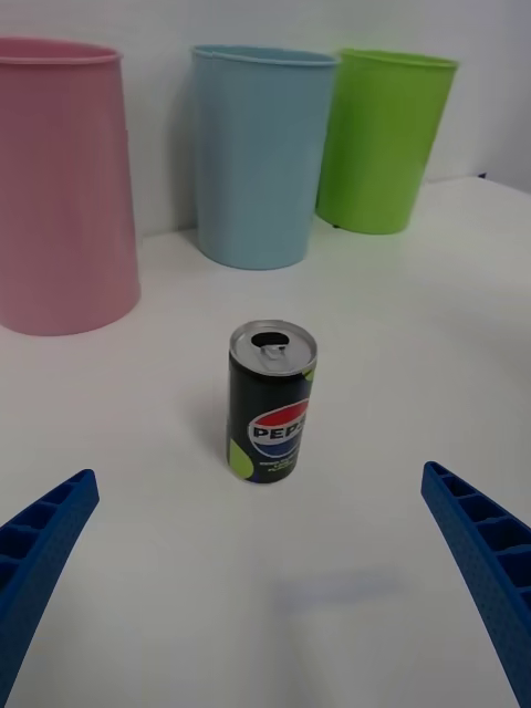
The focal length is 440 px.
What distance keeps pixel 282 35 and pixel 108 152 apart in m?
0.346

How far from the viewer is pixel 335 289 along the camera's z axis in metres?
0.529

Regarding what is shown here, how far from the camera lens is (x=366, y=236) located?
66.2cm

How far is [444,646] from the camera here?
224 millimetres

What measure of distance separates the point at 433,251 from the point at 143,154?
1.381 feet

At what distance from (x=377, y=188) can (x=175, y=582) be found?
1.878 feet

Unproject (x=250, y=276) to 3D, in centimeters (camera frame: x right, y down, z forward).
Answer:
(-1.7, -10.0, 54.0)

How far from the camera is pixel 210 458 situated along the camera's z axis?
0.314m

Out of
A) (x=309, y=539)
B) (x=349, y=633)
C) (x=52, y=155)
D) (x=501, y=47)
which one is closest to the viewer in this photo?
(x=349, y=633)

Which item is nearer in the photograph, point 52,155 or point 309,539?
point 309,539

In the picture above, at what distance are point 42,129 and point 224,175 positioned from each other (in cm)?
21.1

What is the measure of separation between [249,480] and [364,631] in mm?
112

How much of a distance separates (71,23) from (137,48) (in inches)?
2.71

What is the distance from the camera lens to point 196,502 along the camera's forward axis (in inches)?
11.19

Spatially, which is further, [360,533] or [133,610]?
[360,533]

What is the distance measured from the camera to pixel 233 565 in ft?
0.827

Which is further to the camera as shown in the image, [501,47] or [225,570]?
[501,47]

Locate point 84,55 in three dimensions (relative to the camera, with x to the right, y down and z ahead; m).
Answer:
(-0.166, -0.279, 0.399)

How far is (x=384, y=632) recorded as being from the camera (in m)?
0.228

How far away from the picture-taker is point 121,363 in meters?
0.396

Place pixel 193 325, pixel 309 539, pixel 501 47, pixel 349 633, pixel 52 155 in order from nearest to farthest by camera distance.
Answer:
1. pixel 349 633
2. pixel 309 539
3. pixel 52 155
4. pixel 193 325
5. pixel 501 47

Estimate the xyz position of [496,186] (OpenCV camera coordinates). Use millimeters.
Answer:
(495, -362, 918)

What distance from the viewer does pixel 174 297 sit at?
491 millimetres
